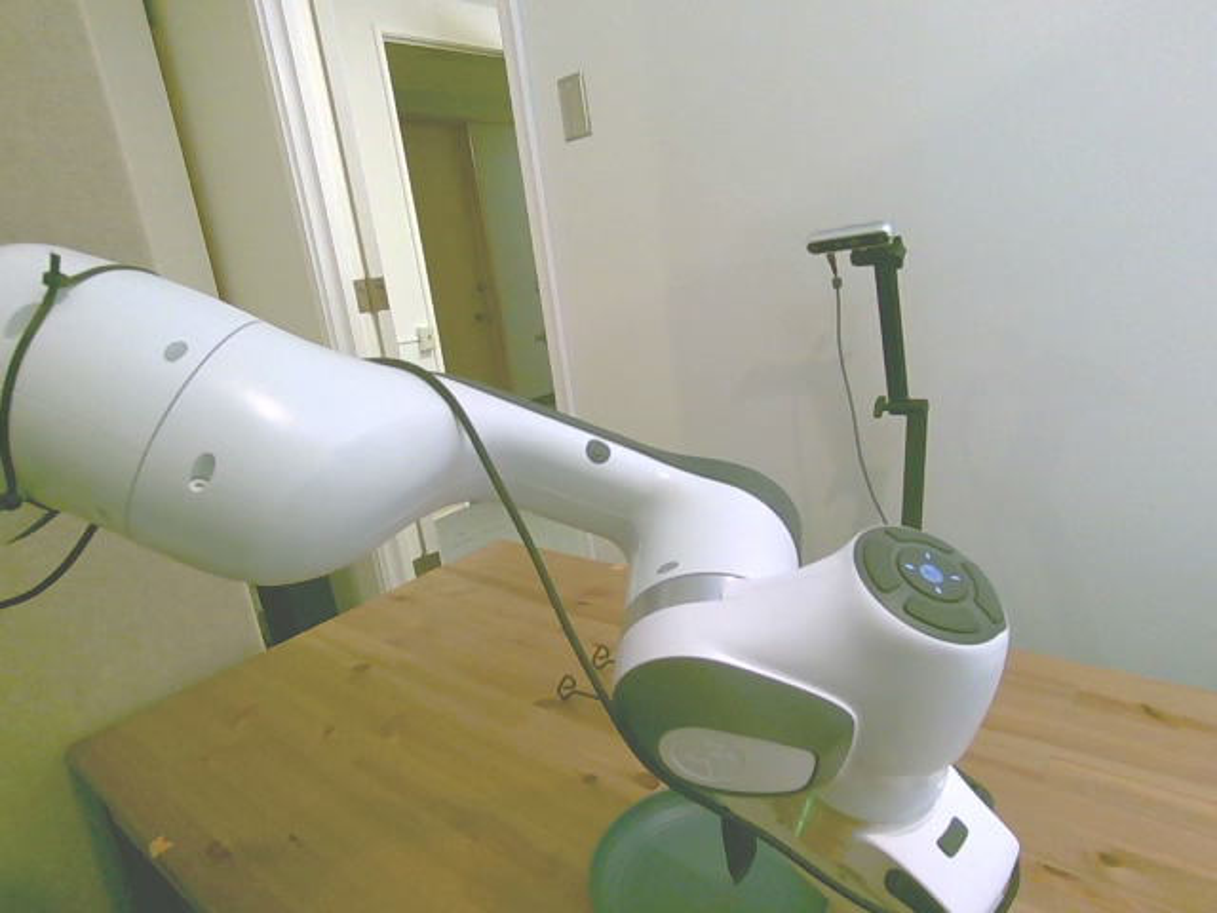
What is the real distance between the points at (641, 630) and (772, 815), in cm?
19.4
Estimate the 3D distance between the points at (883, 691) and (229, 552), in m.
0.274
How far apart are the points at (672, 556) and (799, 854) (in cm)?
22.0
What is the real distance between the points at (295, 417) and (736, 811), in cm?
37.3
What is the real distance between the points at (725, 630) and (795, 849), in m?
0.212
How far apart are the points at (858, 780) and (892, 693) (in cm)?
6.7
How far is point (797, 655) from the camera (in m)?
0.319
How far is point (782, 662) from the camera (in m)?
0.320
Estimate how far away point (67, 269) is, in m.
0.294
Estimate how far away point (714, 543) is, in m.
0.376
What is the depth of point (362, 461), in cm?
30.5
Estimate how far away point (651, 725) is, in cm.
33.2
